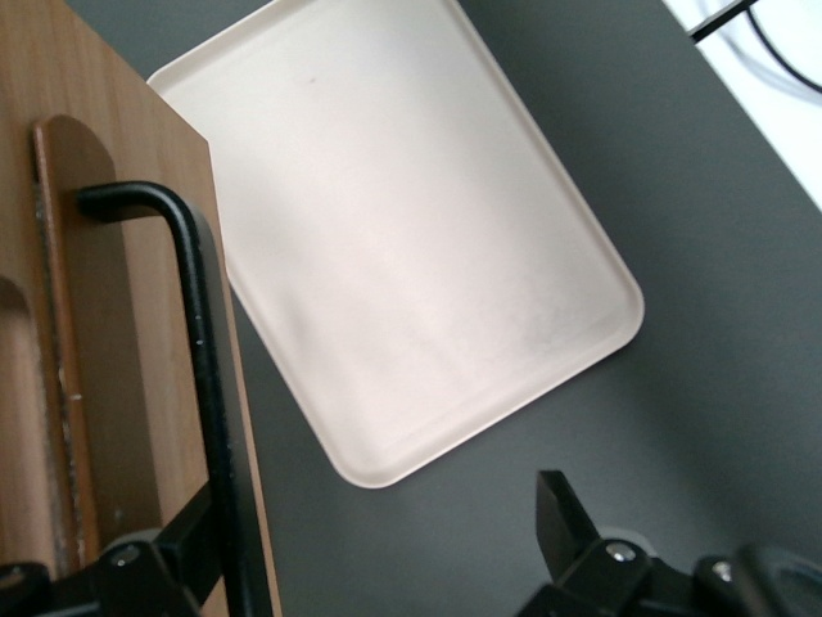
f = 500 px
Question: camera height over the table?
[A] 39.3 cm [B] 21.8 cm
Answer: A

